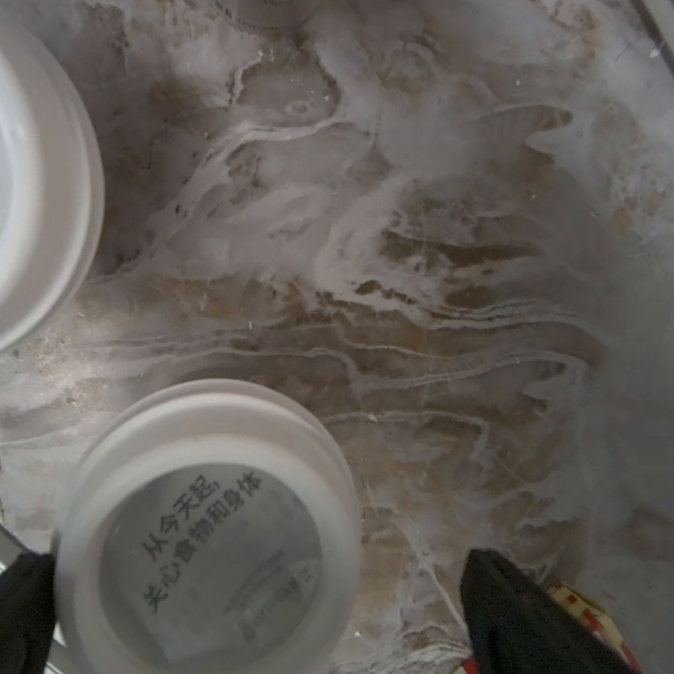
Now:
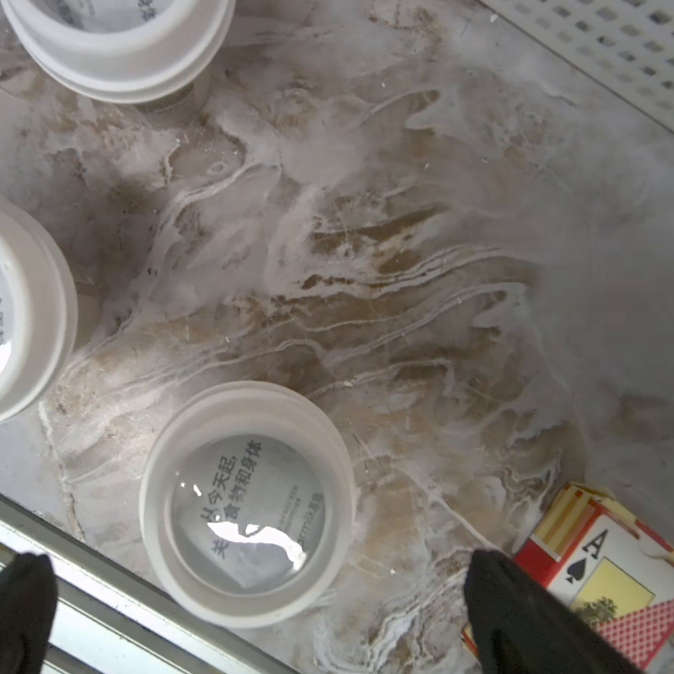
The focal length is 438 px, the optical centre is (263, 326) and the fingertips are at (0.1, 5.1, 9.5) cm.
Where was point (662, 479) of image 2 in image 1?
[644, 599]
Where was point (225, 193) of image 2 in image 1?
[300, 144]
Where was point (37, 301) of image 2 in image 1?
[49, 206]
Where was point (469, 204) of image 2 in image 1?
[562, 257]
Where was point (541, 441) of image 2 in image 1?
[547, 533]
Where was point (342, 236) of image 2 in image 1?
[419, 245]
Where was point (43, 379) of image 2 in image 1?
[21, 326]
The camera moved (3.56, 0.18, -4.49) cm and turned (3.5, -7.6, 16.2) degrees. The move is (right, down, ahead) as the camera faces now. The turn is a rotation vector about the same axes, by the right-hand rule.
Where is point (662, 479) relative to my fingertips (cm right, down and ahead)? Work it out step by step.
Same point in image 1: (644, 599)
Lens distortion: small
Without the rotation = (644, 599) rotated by (-3.5, 7.6, -16.2) degrees = (860, 533)
Disparity in x = 860 - 662 = 198 px
Pixels from centre = 860 - 263 = 597 px
Depth = (focal length * move right - pixels from centre * move ahead) / disparity = (438 * 3.56 - 597 * (-4.49)) / 198 = (1559.28 - (-2680.53)) / 198 = 4239.81 / 198 = 21.4 cm
Right of the camera ~ 19.6 cm
Down from the camera ~ 7.0 cm
From the fingertips = (right, down, depth) - fingertips = (19.6, 7.0, 21.4) - (0.1, 5.1, 9.5) = (19.5, 1.9, 11.9) cm
Is that point where the fingertips would close? no
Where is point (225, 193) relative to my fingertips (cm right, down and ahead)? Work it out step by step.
Same point in image 1: (300, 144)
Lens distortion: small
Without the rotation = (300, 144) rotated by (-3.5, 7.6, -16.2) degrees = (309, 161)
Disparity in x = 309 - 225 = 84 px
Pixels from centre = 309 - 263 = 46 px
Depth = (focal length * move right - pixels from centre * move ahead) / disparity = (438 * 3.56 - 46 * (-4.49)) / 84 = (1559.28 - (-206.54)) / 84 = 1765.82 / 84 = 21.0 cm
Right of the camera ~ -1.8 cm
Down from the camera ~ -6.0 cm
From the fingertips = (right, down, depth) - fingertips = (-1.8, -6.0, 21.0) - (0.1, 5.1, 9.5) = (-1.9, -11.1, 11.5) cm
Is that point where the fingertips would close? no
